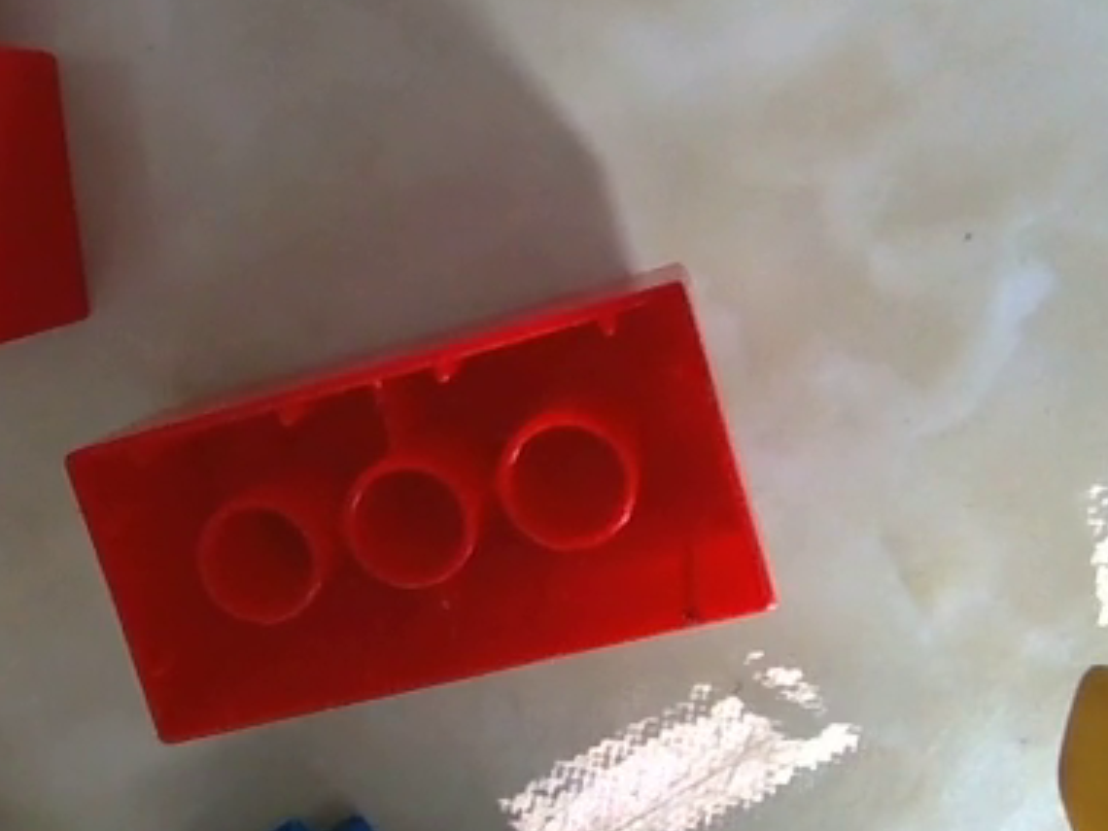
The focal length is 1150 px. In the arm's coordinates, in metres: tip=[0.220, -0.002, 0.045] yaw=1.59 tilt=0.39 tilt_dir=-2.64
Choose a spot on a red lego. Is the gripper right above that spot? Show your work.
Red lego: pixel (505, 497)
Spot straight below the gripper: (536, 638)
Gap right in the picture ≈ -0.003 m
Gap up in the picture ≈ 0.014 m
Picture right, in the arm's axes = (cos(yaw), sin(yaw)) = (cos(1.59), sin(1.59)) = (-0.019, 1.000)
Picture up, in the arm's axes = (-sin(yaw), cos(yaw)) = (-1.000, -0.019)
Move = gap right * picture right + gap up * picture up = -0.003 * (-0.019, 1.000) + 0.014 * (-1.000, -0.019) = (-0.014, -0.003) m
Goal = tip + move = (0.220, -0.002) + (-0.014, -0.003) = (0.206, -0.005) m
Length of the move = sqrt((-0.014)^2 + (-0.003)^2) = 0.014 m
Lined up (within 0.02 m)? 0.014 < 0.02, so yes
